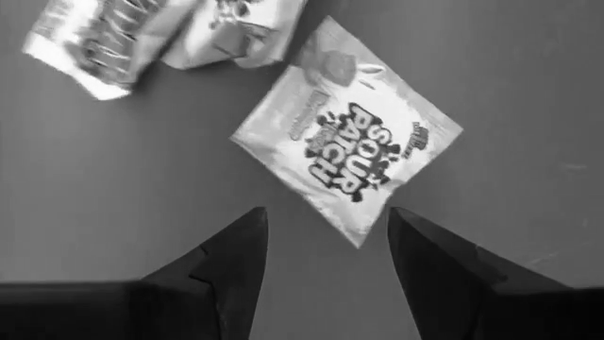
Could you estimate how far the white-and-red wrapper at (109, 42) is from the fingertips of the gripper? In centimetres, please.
12.3cm

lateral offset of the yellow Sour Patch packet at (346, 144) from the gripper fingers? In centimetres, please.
right by 0.9cm

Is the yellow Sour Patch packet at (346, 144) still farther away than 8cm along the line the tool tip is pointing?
no

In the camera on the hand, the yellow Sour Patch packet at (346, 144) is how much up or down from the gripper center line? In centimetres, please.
up by 1.8cm

